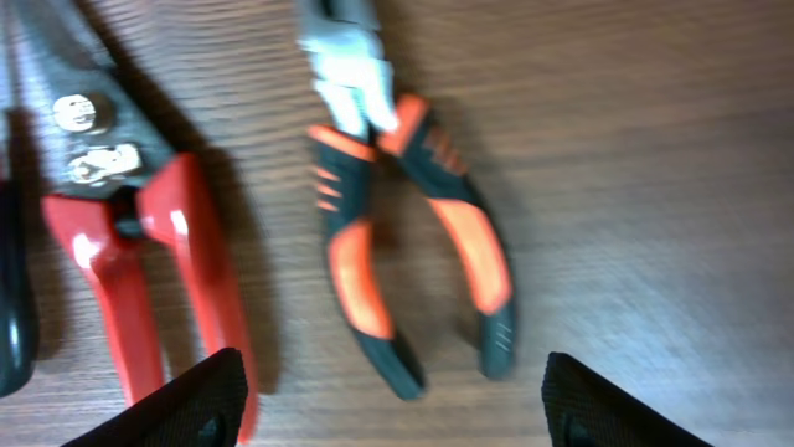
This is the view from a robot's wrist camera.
**Question:** How far should the end effector advance along its axis to be level with the screwdriver?
**Answer:** 4.0 cm.

**Question:** lateral offset of the screwdriver from the gripper fingers?
**Answer:** Left by 12.9 cm.

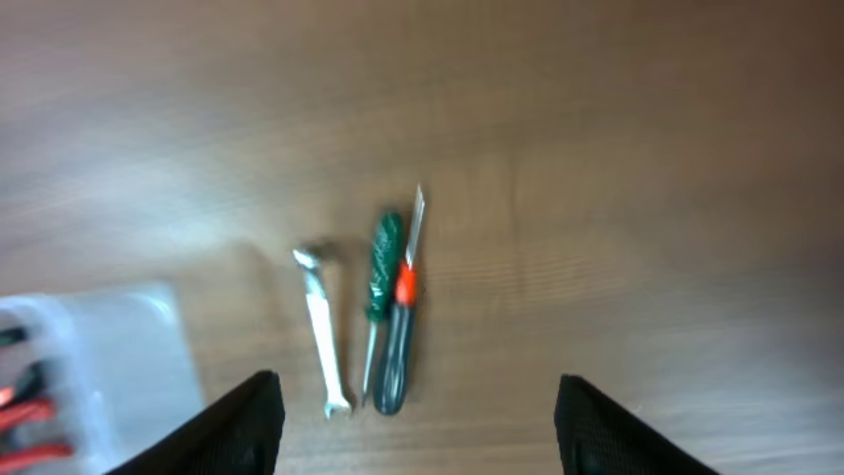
**Question:** How far should the end effector advance along its axis to be level with the screwdriver located at 391,378?
**Answer:** 15.0 cm.

**Question:** lateral offset of the screwdriver located at 391,378 from the gripper fingers?
**Answer:** Left by 1.9 cm.

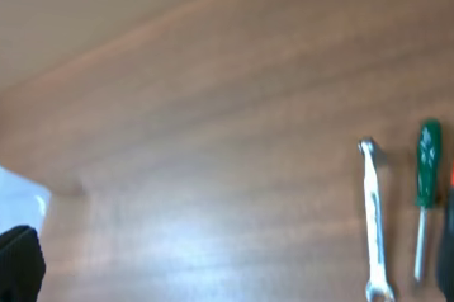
**Question:** How far should the end effector advance along its axis to be level with the screwdriver located at 429,147?
**Answer:** 21.0 cm.

**Question:** lateral offset of the screwdriver located at 429,147 from the gripper fingers?
**Answer:** Right by 14.8 cm.

